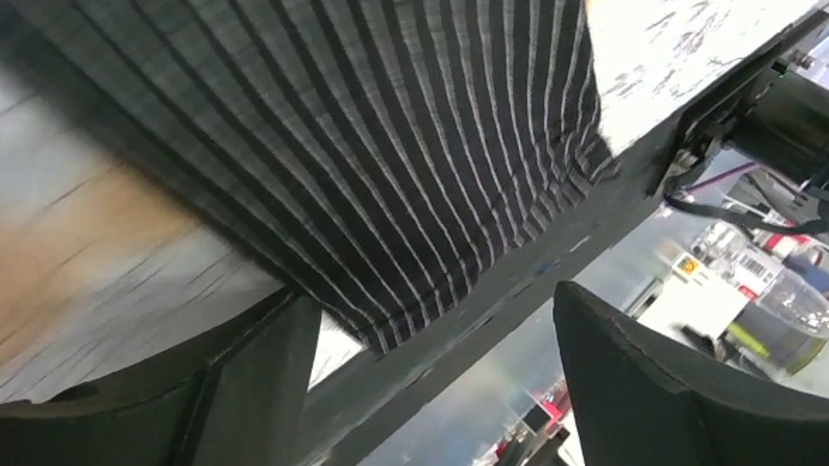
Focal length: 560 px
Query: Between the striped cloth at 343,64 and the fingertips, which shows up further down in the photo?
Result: the fingertips
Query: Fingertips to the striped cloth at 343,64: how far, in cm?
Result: approx. 6.7 cm
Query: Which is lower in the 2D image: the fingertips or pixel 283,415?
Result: pixel 283,415
